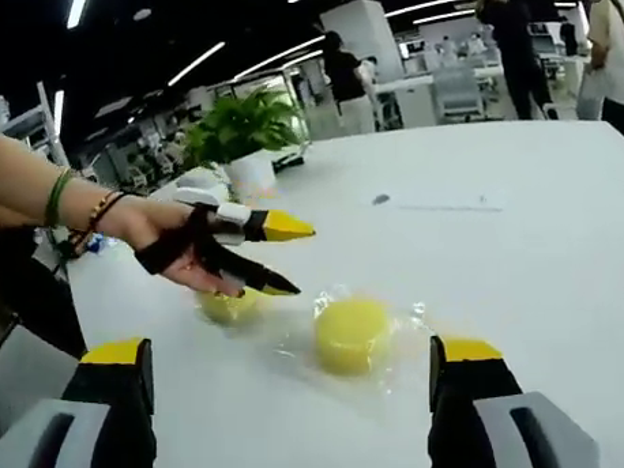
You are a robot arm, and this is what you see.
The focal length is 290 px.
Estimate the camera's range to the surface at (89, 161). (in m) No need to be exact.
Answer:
4.4 m
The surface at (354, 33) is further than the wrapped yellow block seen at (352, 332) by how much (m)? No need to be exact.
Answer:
4.1 m
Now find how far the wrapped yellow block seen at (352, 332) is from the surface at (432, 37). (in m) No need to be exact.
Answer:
6.4 m
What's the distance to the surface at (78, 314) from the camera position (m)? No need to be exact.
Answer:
0.5 m
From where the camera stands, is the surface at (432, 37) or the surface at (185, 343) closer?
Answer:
The surface at (185, 343)
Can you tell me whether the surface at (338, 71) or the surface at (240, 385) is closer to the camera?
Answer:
The surface at (240, 385)
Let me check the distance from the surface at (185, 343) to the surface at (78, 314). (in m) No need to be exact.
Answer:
0.4 m
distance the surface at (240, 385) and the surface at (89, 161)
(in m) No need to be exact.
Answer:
6.2 m
